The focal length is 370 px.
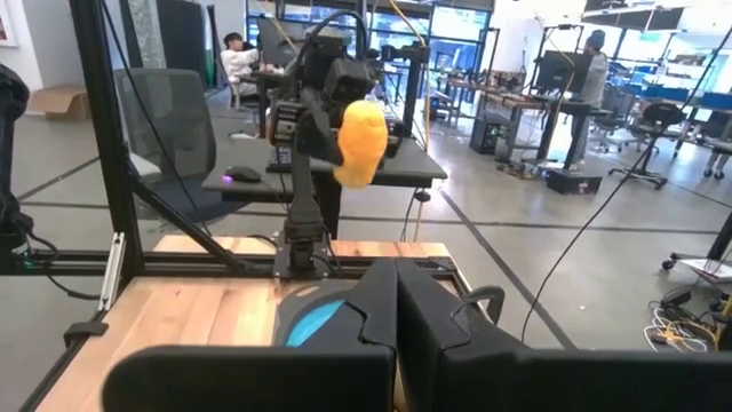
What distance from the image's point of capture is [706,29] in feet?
15.449

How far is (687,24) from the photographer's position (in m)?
4.769

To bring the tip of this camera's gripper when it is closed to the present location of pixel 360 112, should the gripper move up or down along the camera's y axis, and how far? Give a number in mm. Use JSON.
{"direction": "up", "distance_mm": 120}

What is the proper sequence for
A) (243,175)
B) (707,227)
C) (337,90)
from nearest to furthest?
(337,90), (243,175), (707,227)

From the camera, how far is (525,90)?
4969mm

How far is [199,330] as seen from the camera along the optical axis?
0.668 m

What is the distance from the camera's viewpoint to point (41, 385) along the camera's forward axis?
539 mm

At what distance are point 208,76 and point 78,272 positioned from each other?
5671 millimetres

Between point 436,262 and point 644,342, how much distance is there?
1908 mm

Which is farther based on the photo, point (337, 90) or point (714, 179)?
point (714, 179)

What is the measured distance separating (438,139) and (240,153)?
5.055 m

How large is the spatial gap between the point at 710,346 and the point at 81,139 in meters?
5.643

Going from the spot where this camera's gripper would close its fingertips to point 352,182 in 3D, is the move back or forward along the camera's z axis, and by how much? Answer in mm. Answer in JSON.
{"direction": "forward", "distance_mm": 328}

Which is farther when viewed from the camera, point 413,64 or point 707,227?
point 707,227

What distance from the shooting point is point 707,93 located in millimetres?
4744

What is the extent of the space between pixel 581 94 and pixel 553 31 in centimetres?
117.2

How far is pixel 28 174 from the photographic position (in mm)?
3089

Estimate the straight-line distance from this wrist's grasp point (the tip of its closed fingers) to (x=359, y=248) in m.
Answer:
0.881

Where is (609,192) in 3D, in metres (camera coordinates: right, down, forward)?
(3.006, -0.194, 4.477)

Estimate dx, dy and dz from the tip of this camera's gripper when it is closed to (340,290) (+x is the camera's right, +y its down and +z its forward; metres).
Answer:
(-0.037, 0.079, 0.337)

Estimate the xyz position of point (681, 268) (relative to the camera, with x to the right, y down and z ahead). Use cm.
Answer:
(251.8, 47.1, 289.6)

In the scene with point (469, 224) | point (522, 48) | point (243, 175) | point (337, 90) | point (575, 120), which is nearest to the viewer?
point (337, 90)

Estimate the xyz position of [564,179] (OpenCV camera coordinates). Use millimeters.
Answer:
(2318, -340, 4227)

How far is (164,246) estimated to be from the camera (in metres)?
0.889

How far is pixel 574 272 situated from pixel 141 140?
289.3cm

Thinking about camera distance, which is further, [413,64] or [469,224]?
[469,224]

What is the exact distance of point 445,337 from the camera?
6.2 cm
